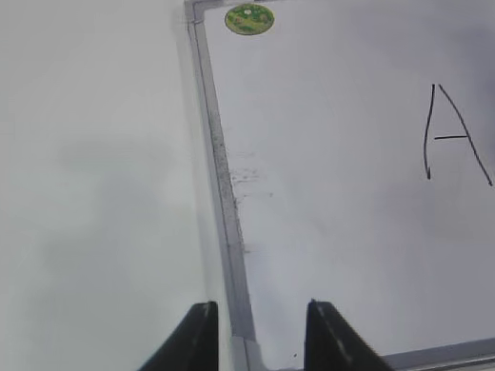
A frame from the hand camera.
1. How far would the fingers have to move in a straight line to touch the thin black stroke at pixel 441,87?
(1) 945 millimeters
(2) 2061 millimeters
(3) 4498 millimeters
(4) 433 millimeters
4
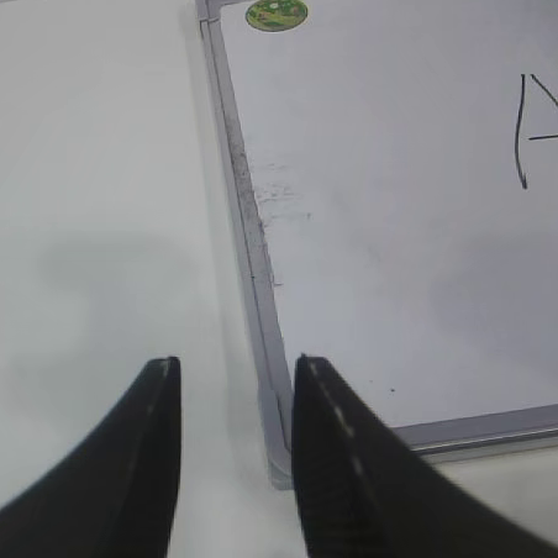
2. How far would the fingers have to move in a straight line to touch the thin black stroke at pixel 536,79?
(1) 441 millimeters
(2) 203 millimeters
1
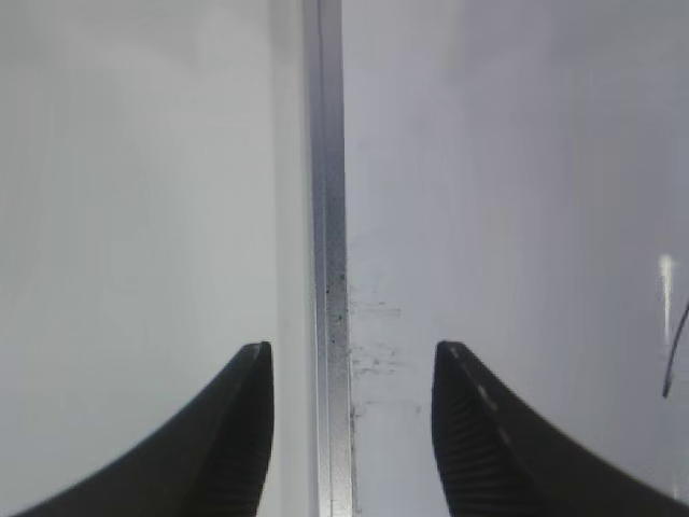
3. How far would the fingers have to move in a straight line to touch the thin black stroke at pixel 680,327?
(1) 258 millimeters
(2) 56 millimeters
(3) 26 millimeters
(4) 120 millimeters
1
